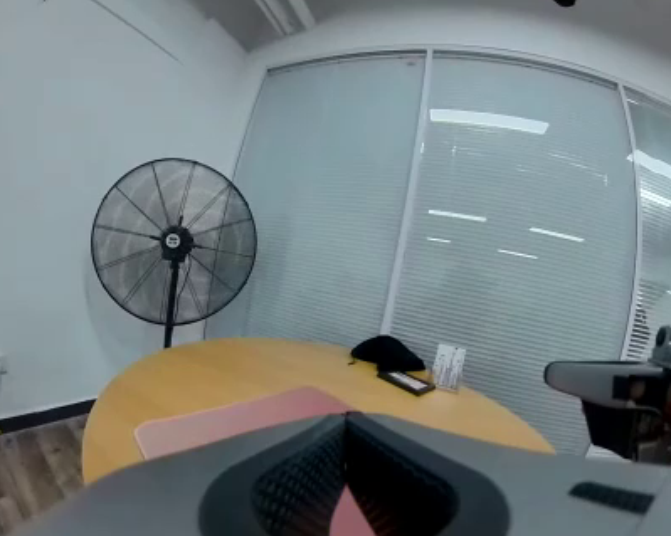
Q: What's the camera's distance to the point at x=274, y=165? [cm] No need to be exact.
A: 136 centimetres
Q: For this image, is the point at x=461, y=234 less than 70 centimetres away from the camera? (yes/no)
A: no
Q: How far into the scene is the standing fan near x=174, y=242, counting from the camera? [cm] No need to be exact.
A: 104 centimetres
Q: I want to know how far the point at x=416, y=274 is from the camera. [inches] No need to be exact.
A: 41 inches
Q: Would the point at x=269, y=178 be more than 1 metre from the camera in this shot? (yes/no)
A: yes
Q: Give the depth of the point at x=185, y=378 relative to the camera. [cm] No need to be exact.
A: 44 centimetres
